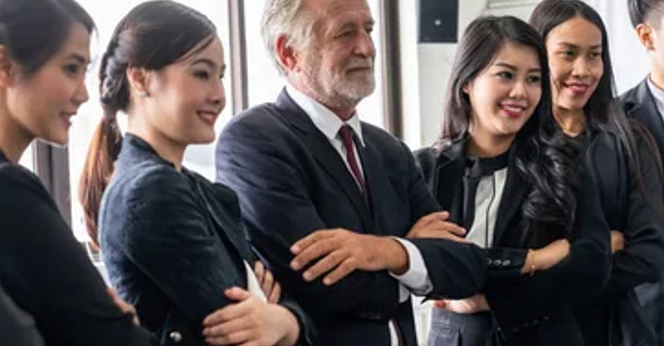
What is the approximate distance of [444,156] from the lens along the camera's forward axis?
119 inches

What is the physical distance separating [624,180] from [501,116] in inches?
17.5

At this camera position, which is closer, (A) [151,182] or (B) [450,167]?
(A) [151,182]

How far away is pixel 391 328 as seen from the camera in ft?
8.81

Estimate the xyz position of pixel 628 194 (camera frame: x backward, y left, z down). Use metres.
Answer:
(-3.19, -0.73, 0.05)

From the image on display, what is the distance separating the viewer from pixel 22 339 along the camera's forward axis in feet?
5.32

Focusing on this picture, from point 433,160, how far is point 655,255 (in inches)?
23.1

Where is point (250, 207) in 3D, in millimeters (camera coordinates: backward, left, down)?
(-2560, 162, 69)

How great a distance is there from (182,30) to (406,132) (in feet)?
10.2

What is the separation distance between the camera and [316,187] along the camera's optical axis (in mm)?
2615

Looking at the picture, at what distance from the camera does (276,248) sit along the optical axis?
2536 millimetres

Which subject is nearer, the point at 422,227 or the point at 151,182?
the point at 151,182

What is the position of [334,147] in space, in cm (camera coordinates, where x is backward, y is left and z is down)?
(-268, -1, -5)

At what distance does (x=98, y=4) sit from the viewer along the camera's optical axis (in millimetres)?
4205

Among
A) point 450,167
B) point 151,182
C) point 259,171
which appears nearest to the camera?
point 151,182

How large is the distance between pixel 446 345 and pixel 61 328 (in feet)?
4.22

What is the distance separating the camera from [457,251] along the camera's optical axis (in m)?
2.64

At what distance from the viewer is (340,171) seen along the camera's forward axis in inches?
104

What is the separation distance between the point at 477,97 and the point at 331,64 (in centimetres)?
44

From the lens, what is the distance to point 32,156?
12.6ft

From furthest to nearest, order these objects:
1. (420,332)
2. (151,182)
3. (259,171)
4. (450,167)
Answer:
(420,332)
(450,167)
(259,171)
(151,182)

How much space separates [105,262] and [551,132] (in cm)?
120

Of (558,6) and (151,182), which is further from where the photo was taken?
(558,6)
